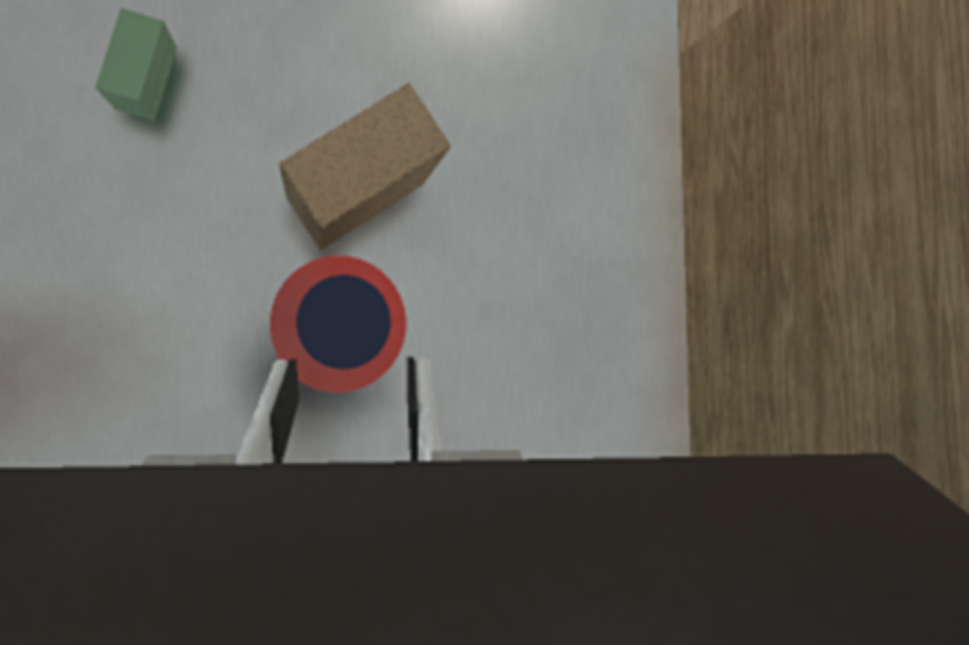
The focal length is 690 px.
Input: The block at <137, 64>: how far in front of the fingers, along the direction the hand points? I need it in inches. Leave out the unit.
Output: 8.9
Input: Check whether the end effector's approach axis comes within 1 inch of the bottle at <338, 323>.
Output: yes
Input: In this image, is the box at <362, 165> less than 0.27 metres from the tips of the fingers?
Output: yes
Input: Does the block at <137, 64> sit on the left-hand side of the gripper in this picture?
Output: yes
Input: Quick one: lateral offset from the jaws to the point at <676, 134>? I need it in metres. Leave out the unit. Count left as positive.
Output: -0.180
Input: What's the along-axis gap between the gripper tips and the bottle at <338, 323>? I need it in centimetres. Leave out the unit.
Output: 6.3
